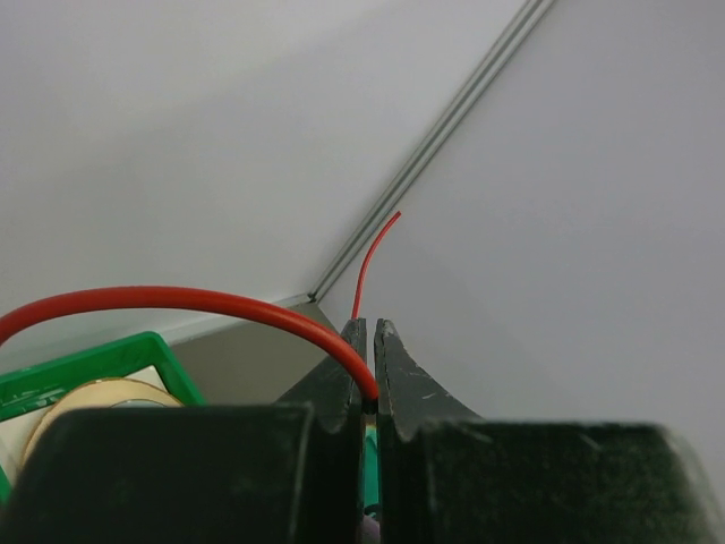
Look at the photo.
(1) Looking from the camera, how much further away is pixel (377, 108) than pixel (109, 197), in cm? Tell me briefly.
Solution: Roughly 21.1 centimeters farther from the camera.
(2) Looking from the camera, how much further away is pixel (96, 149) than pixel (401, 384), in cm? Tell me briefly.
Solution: Roughly 34.6 centimeters farther from the camera.
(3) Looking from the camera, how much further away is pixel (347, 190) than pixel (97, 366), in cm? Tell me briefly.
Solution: Roughly 21.4 centimeters farther from the camera.
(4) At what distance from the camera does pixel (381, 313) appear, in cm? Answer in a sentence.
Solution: That's 100.7 centimeters.
